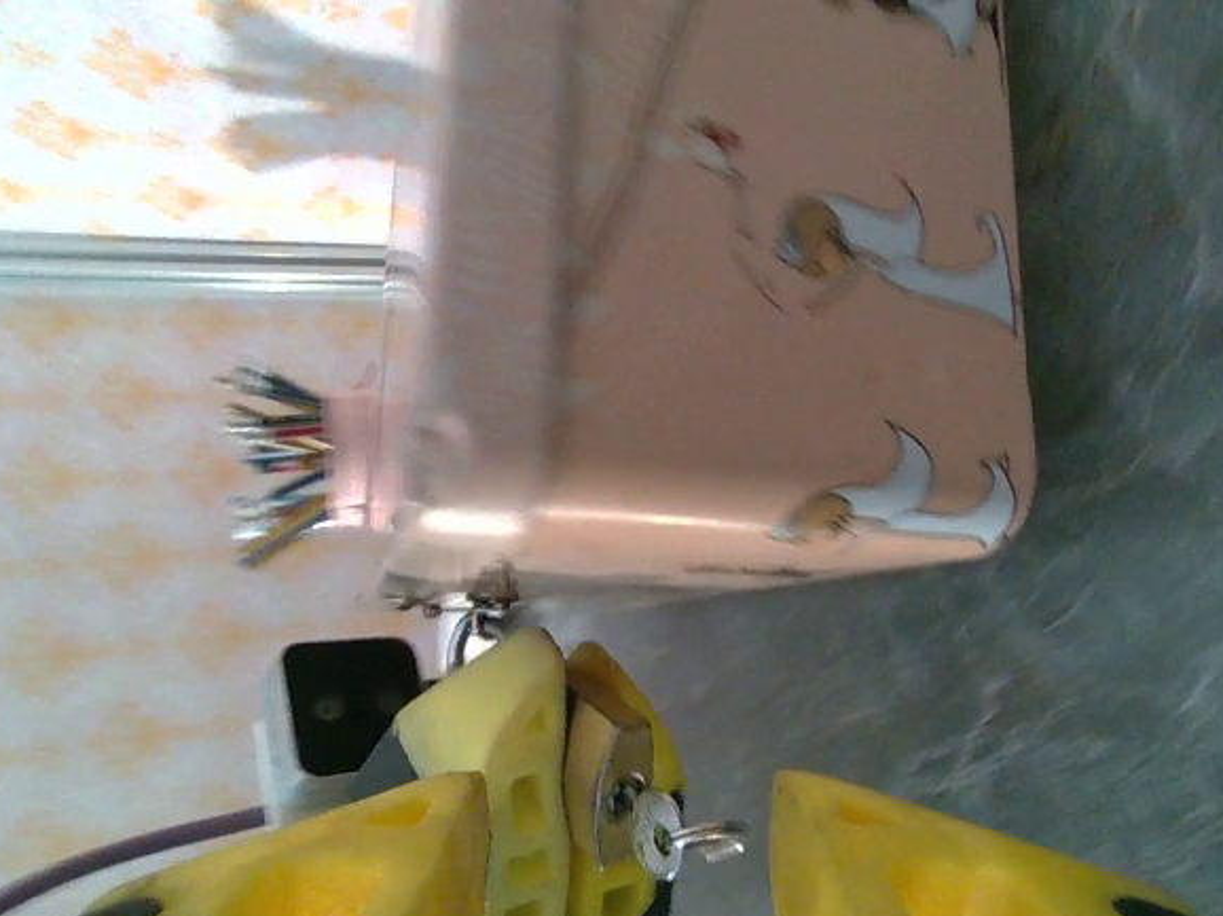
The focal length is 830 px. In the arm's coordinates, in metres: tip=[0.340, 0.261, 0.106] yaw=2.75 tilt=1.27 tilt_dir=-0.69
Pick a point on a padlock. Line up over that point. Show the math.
Padlock: at (604, 777)
Spot straight below the gripper: (1208, 708)
Error right in the picture: about -0.055 m
Error up in the picture: about -0.026 m
Picture right, in the arm's axes = (cos(yaw), sin(yaw)) = (cos(2.75), sin(2.75)) = (-0.924, 0.382)
Picture up, in the arm's axes = (-sin(yaw), cos(yaw)) = (-0.382, -0.924)
Move = error right * picture right + error up * picture up = -0.055 * (-0.924, 0.382) + (-0.026) * (-0.382, -0.924) = (0.061, 0.003) m
New position = tip + move = (0.340, 0.261) + (0.061, 0.003) = (0.401, 0.264) m
Length of the move = sqrt(0.061^2 + 0.003^2) = 0.061 m
Lined up to begin with (within 0.02 m)? 0.061 >= 0.02, so no
